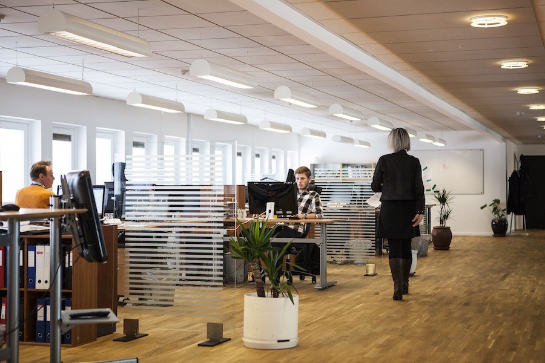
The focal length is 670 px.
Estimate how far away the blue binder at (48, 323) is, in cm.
473.8
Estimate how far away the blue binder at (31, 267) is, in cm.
477.0
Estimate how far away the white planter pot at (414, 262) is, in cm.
868.0
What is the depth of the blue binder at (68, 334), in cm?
469.1
